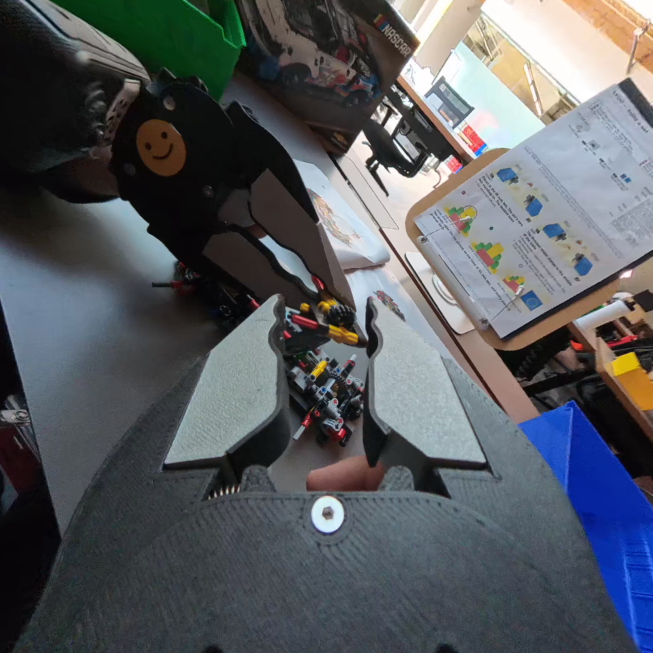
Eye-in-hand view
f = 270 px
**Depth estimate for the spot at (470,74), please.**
388.5 cm

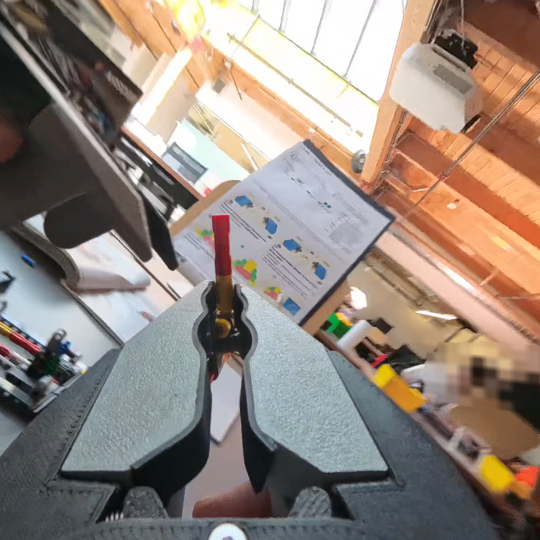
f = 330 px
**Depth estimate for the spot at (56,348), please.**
22.6 cm

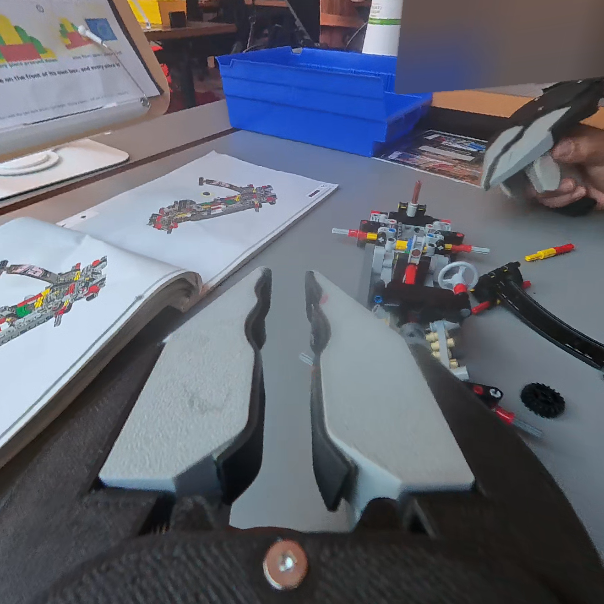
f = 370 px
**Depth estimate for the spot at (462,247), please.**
32.3 cm

